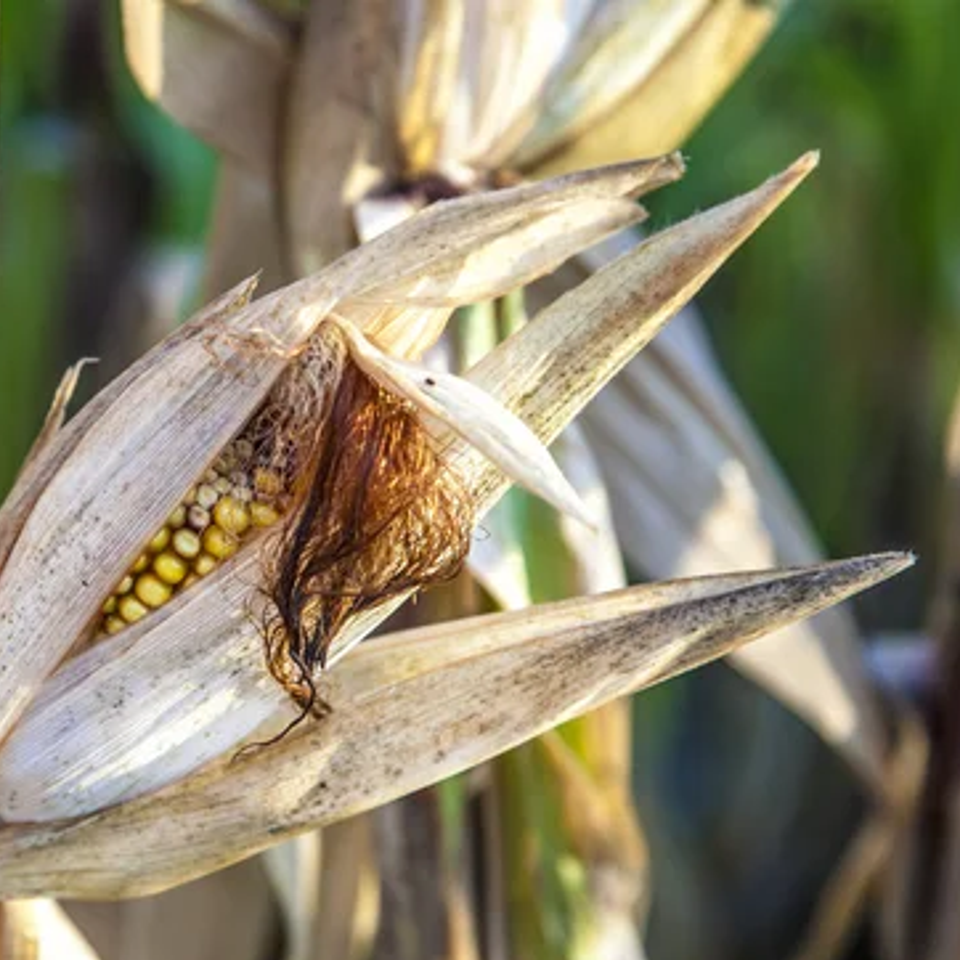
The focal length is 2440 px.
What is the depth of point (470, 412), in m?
0.499
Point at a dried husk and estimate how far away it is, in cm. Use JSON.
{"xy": [391, 730], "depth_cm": 55.0}
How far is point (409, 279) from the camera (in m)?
0.517
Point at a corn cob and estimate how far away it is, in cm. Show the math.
Pixel: (197, 534)
Opposite edges: (102, 632), (263, 465)
Apparent size = sqrt((263 - 102)**2 + (632 - 465)**2) = 232 px
True size ~ 5.2 cm
Depth = focal length * true size / apparent size = 2440 * 5.2 / 232 = 54.7 cm
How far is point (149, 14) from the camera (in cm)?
63.6
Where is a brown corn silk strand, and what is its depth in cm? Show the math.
Pixel: (359, 531)
Opposite edges: (290, 727), (407, 404)
Apparent size = sqrt((407 - 290)**2 + (727 - 404)**2) = 344 px
True size ~ 7.5 cm
Depth = focal length * true size / apparent size = 2440 * 7.5 / 344 = 53.2 cm
